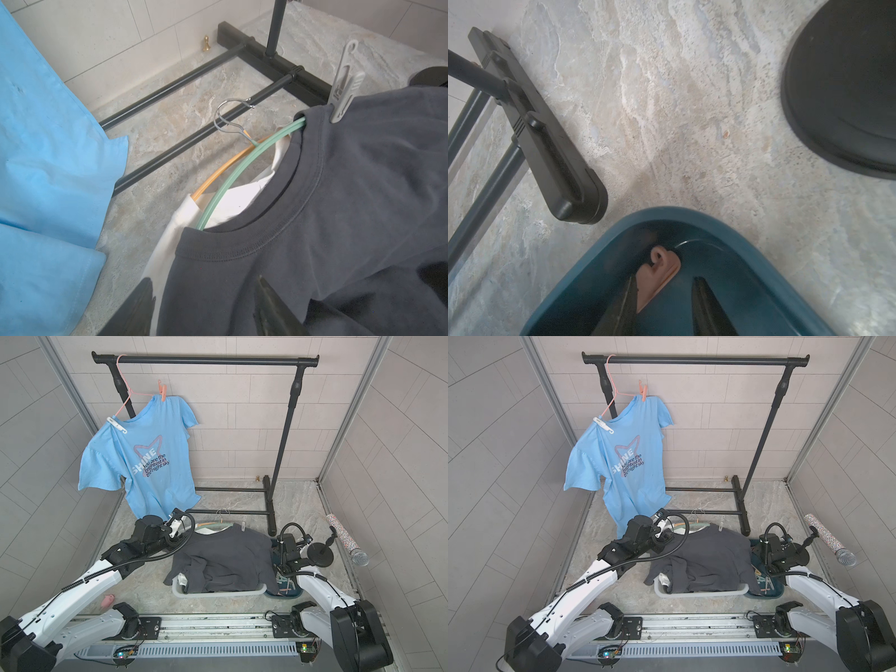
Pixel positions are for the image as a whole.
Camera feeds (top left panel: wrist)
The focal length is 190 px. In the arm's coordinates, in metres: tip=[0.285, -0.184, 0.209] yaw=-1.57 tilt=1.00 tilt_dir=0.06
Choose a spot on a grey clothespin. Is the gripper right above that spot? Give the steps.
Grey clothespin: pixel (345, 84)
Going straight down, the gripper lands at: (213, 286)
Gap right in the image ≈ 0.146 m
Gap up in the image ≈ 0.171 m
Image right, in the arm's axes = (cos(yaw), sin(yaw)) = (cos(-1.57), sin(-1.57)) = (0.001, -1.000)
Image up, in the arm's axes = (-sin(yaw), cos(yaw)) = (1.000, 0.001)
Move = gap right × image right + gap up × image up = 0.146 × (0.001, -1.000) + 0.171 × (1.000, 0.001) = (0.171, -0.146) m
Target = tip + move = (0.285, -0.184) + (0.171, -0.146) = (0.456, -0.330) m
Distance to move = √(0.171² + (-0.146)²) = 0.225 m
Lined up (within 0.02 m)? 0.225 ≥ 0.02, so no
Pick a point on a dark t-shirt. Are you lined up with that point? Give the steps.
Dark t-shirt: pixel (350, 217)
Going straight down, the gripper lands at: (213, 286)
Gap right in the image ≈ 0.124 m
Gap up in the image ≈ 0.048 m
Image right, in the arm's axes = (cos(yaw), sin(yaw)) = (cos(-1.57), sin(-1.57)) = (0.001, -1.000)
Image up, in the arm's axes = (-sin(yaw), cos(yaw)) = (1.000, 0.001)
Move = gap right × image right + gap up × image up = 0.124 × (0.001, -1.000) + 0.048 × (1.000, 0.001) = (0.048, -0.124) m
Target = tip + move = (0.285, -0.184) + (0.048, -0.124) = (0.333, -0.308) m
Distance to move = √(0.048² + (-0.124)²) = 0.133 m
Lined up (within 0.02 m)? 0.133 ≥ 0.02, so no
